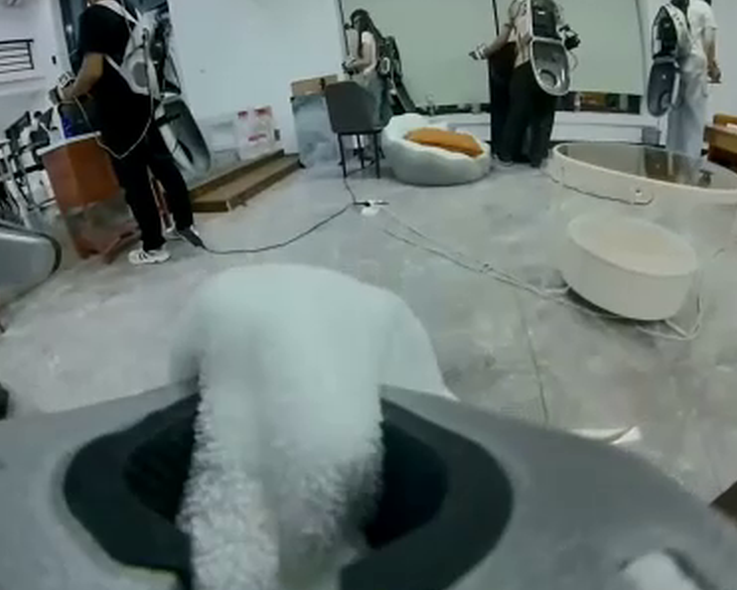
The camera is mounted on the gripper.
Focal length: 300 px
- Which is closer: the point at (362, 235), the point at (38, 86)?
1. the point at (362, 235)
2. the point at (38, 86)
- 1
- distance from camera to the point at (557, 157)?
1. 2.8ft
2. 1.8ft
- 1
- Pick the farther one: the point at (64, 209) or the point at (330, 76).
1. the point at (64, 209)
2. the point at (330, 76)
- 2
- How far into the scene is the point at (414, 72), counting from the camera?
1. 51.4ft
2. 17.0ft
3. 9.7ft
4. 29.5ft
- 3
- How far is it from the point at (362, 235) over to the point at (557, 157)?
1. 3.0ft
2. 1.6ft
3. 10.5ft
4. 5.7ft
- 1
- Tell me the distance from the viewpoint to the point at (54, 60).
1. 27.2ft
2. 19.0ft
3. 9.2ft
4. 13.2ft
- 3
